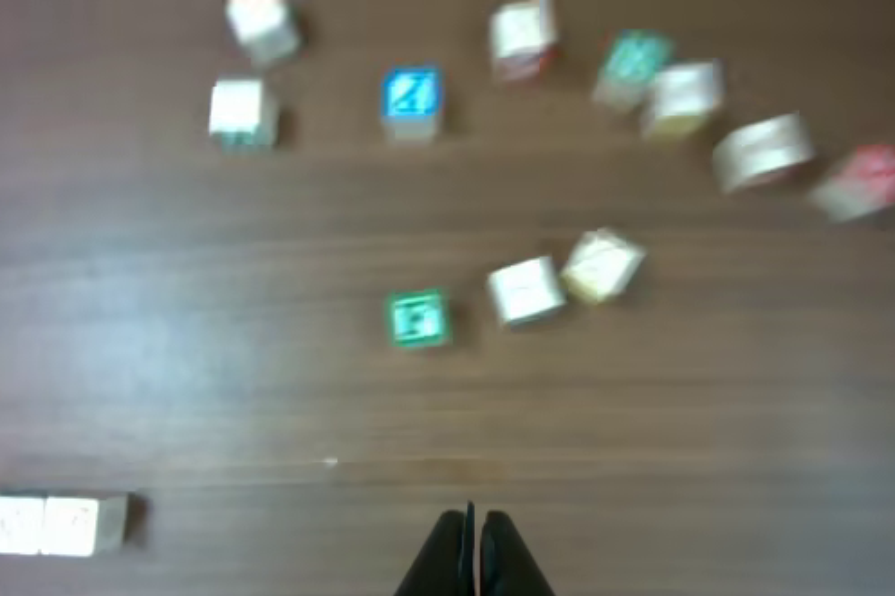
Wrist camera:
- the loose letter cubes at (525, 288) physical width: 4cm
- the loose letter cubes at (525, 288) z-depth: 34cm
